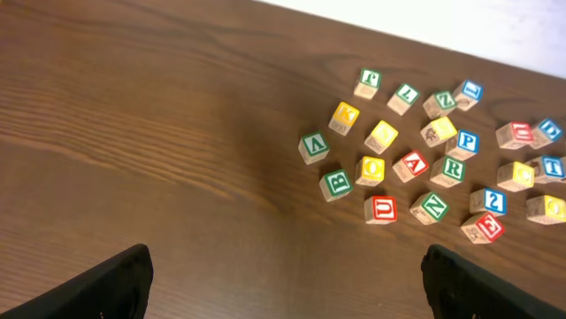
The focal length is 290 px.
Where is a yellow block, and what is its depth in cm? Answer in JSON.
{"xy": [347, 113], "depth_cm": 40.4}
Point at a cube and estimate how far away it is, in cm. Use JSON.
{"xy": [429, 208], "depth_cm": 36.6}
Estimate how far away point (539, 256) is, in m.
0.39
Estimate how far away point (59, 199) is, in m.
0.36
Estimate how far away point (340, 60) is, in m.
0.47
